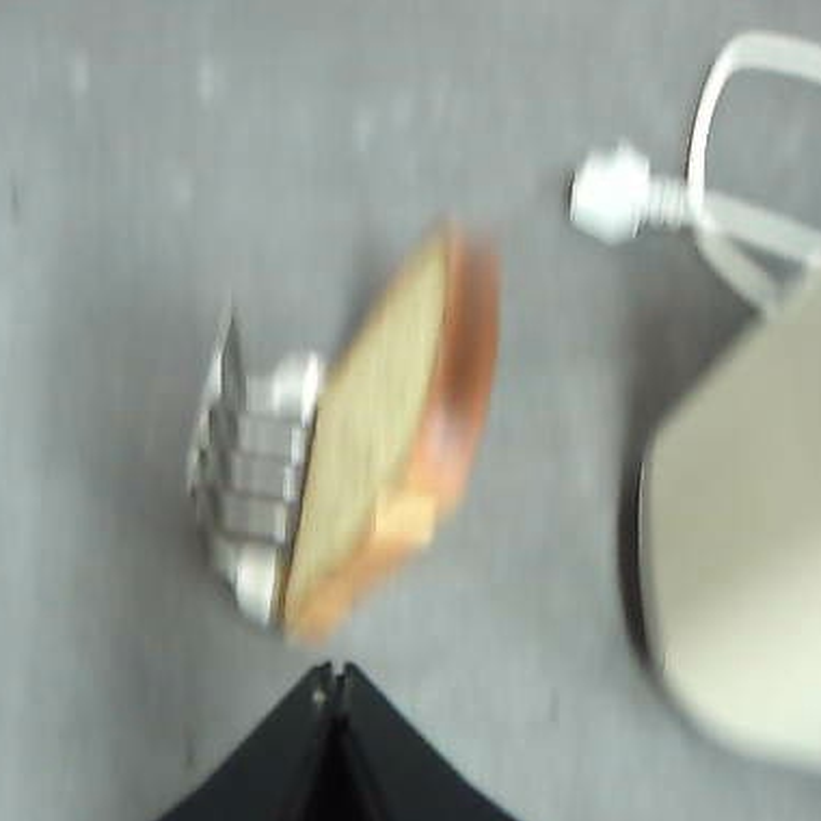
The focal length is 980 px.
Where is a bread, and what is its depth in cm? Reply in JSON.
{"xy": [407, 398], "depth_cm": 29.7}
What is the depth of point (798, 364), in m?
0.320
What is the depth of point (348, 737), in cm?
10.7
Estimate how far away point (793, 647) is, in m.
0.320
